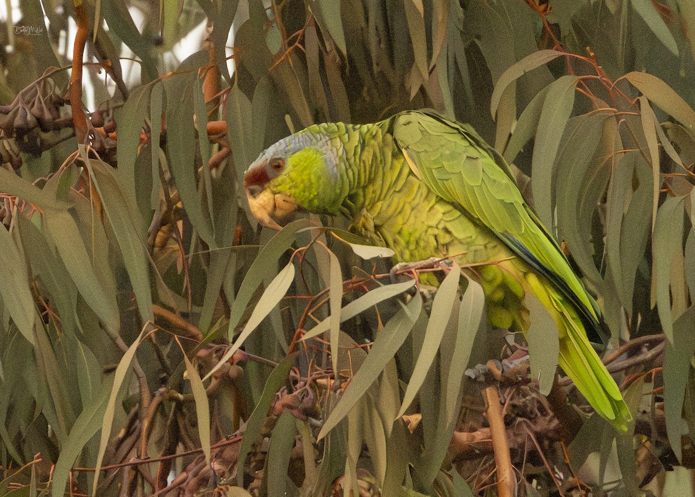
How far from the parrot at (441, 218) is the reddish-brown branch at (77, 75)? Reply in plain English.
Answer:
The segment joining the reddish-brown branch at (77, 75) and the parrot at (441, 218) has a length of 0.243m.
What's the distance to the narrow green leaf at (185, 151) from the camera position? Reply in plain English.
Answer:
The distance between the lens and the narrow green leaf at (185, 151) is 0.645m.
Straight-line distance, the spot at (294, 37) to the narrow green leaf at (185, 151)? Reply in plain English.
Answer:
The distance separating the spot at (294, 37) and the narrow green leaf at (185, 151) is roughly 0.107m.
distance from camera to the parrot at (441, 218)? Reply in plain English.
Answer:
The picture puts the parrot at (441, 218) at a depth of 0.637m.
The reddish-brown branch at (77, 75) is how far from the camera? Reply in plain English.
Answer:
From the viewpoint of this photo, the reddish-brown branch at (77, 75) is 0.657m away.
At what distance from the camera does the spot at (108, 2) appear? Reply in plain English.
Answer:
From the viewpoint of this photo, the spot at (108, 2) is 0.666m away.
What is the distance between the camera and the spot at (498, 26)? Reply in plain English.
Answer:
The scene depth at the spot at (498, 26) is 0.675m.
